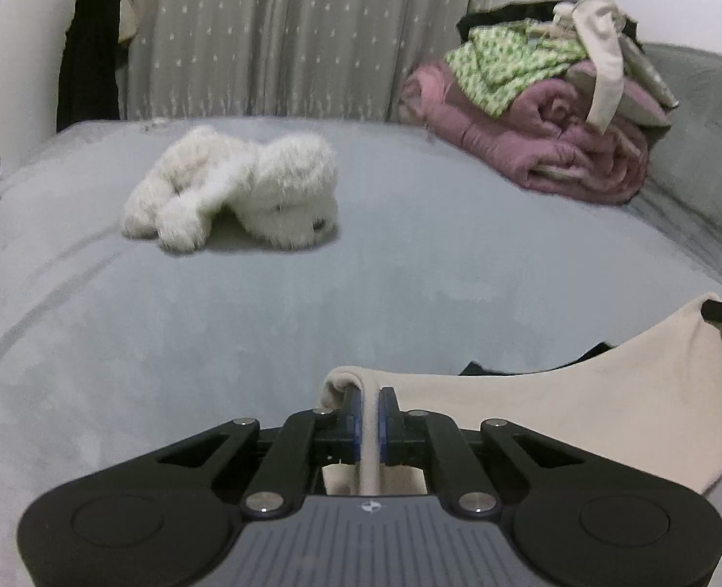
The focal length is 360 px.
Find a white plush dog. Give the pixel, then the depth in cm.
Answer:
(240, 186), 33.2 cm

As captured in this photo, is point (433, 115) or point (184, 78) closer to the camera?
point (433, 115)

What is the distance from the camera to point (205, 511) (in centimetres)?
5.3

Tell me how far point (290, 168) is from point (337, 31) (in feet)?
6.430

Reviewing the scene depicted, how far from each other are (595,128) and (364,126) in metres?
0.744

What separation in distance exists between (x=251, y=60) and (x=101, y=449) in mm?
2161

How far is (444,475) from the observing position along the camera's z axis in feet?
0.222

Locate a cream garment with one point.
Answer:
(586, 410)

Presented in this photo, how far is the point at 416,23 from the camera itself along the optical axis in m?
1.737

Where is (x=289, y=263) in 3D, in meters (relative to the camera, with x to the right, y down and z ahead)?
(-0.070, -0.030, 0.351)

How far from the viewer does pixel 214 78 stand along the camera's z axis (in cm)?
170.5

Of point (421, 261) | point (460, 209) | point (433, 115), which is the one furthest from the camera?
point (433, 115)

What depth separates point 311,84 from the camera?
1871 mm

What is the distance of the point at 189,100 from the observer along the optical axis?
174.2cm

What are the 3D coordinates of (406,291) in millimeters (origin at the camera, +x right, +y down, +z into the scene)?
(43, -2, 340)

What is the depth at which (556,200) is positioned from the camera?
74.3 centimetres

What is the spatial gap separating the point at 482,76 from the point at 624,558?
1071 mm

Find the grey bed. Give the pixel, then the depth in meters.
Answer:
(318, 302), 0.307 meters

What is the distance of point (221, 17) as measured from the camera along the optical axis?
1498mm
